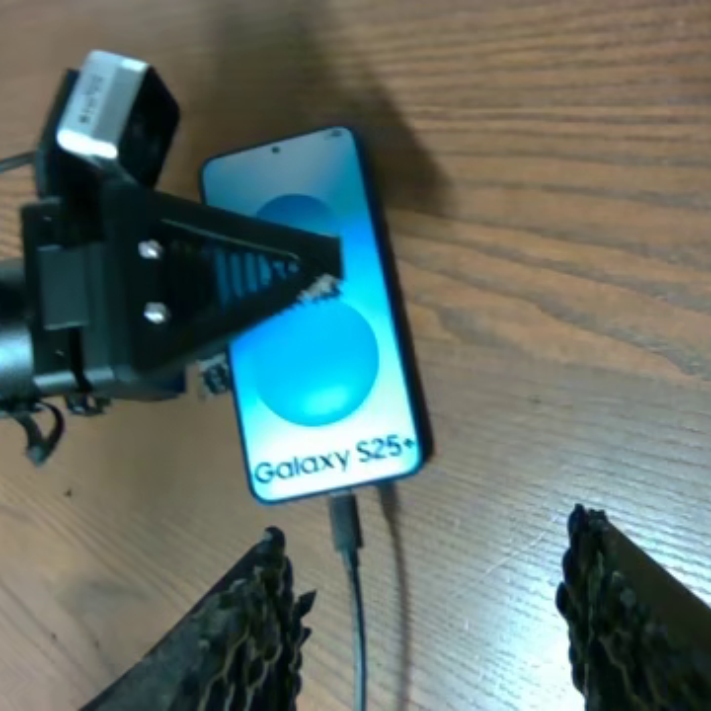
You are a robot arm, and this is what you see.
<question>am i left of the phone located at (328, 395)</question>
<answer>no</answer>
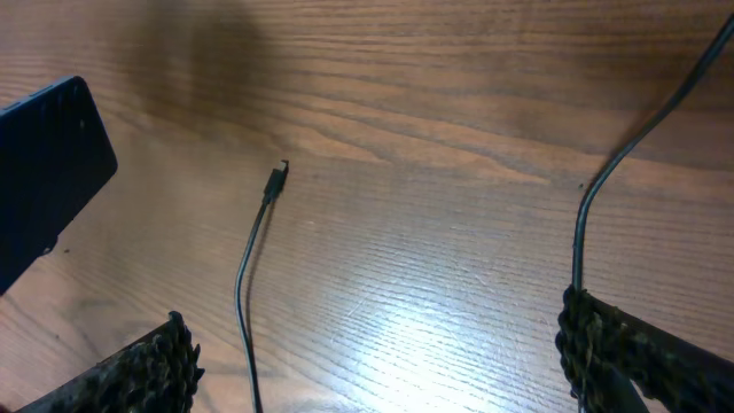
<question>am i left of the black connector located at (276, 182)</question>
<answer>no</answer>
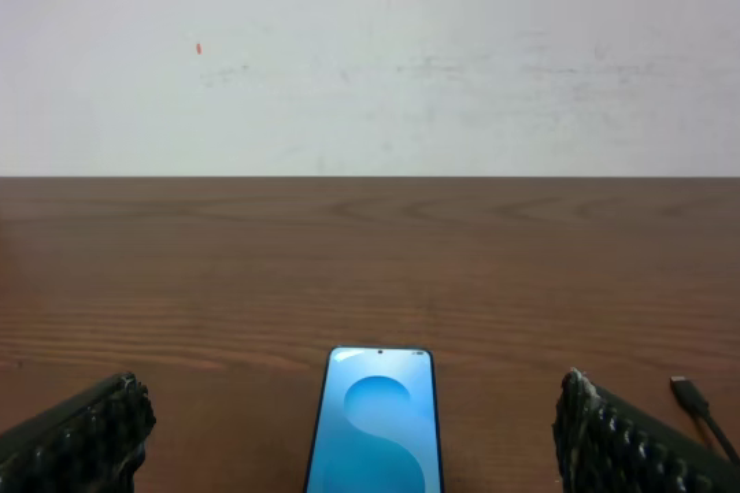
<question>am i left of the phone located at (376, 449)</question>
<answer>yes</answer>
